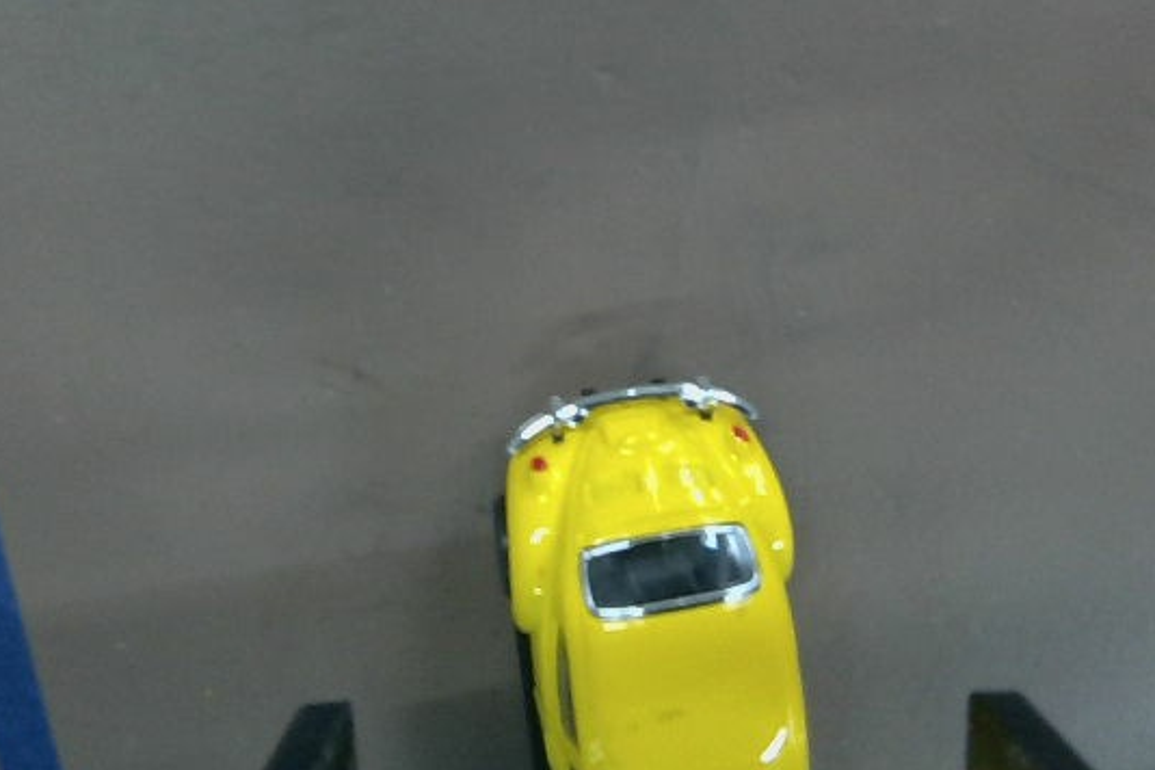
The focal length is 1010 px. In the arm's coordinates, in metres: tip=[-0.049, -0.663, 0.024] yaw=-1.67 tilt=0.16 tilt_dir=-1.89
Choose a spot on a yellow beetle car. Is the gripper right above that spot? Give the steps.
Yellow beetle car: pixel (645, 524)
Going straight down, the gripper lands at: (653, 719)
Offset right in the picture ≈ -0.004 m
Offset up in the picture ≈ 0.036 m
Picture right, in the arm's axes = (cos(yaw), sin(yaw)) = (cos(-1.67), sin(-1.67)) = (-0.099, -0.995)
Picture up, in the arm's axes = (-sin(yaw), cos(yaw)) = (0.995, -0.099)
Move = offset right × picture right + offset up × picture up = -0.004 × (-0.099, -0.995) + 0.036 × (0.995, -0.099) = (0.036, 0.000) m
Goal = tip + move = (-0.049, -0.663) + (0.036, 0.000) = (-0.013, -0.663) m
Length of the move = √(0.036² + 0.000²) = 0.036 m
Lined up (within 0.02 m)? 0.036 ≥ 0.02, so no
